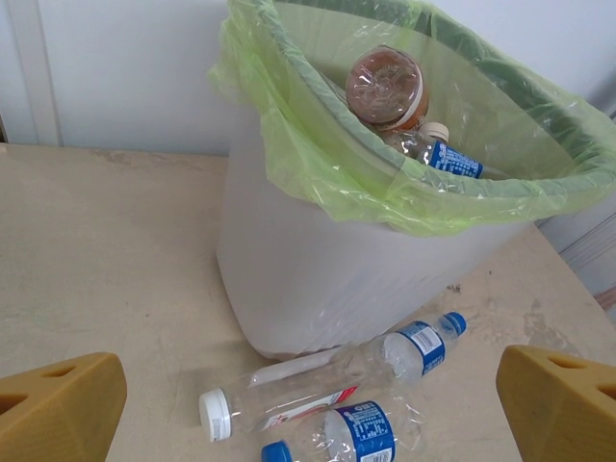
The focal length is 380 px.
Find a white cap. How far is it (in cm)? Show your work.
Pixel: (215, 413)
Edge pixels: (209, 391), (220, 439)
Apparent span = sqrt((220 - 209)**2 + (439 - 391)**2) = 49 px
Actual span ~ 3.8 cm
Distance from the camera = focal length * actual span / apparent span = 380 * 3.8 / 49 = 29.5 cm
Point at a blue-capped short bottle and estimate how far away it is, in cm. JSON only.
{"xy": [379, 430], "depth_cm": 33.7}
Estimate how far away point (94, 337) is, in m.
0.362
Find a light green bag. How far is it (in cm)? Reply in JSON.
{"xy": [512, 120], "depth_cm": 33.4}
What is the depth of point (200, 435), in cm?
33.9
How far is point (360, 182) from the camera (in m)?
0.180
